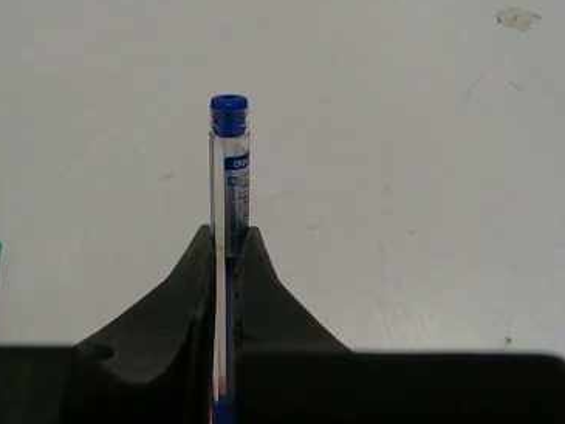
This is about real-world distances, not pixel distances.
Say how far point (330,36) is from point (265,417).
It's about 0.502 m.
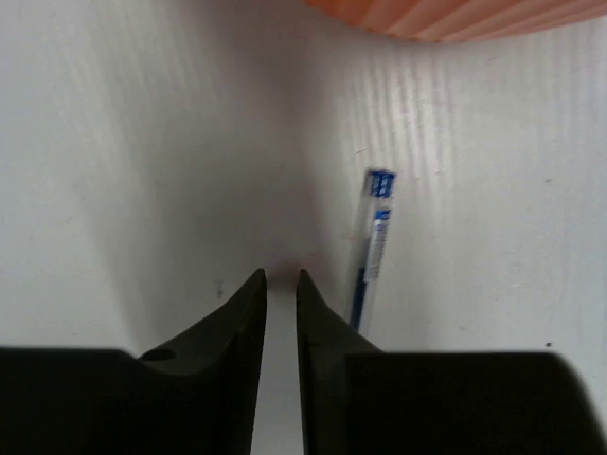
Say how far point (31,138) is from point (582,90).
It's about 0.179 m.
